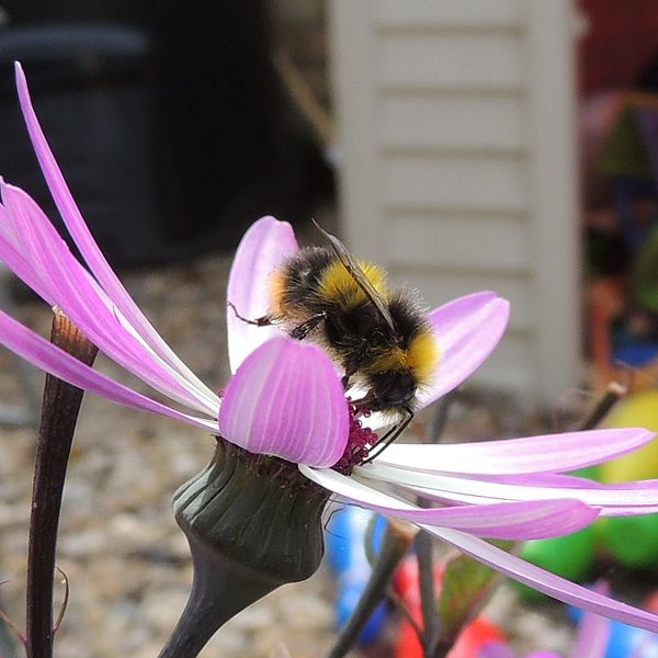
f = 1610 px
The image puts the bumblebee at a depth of 5.3in.
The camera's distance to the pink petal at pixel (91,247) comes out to 5.0in.
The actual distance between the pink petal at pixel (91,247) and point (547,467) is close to 1.6in.
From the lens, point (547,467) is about 5.2in away.
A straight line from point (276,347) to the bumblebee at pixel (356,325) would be 0.6in long.
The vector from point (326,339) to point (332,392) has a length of 0.5in.
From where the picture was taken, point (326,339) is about 5.3in away.
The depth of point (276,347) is 4.8in.
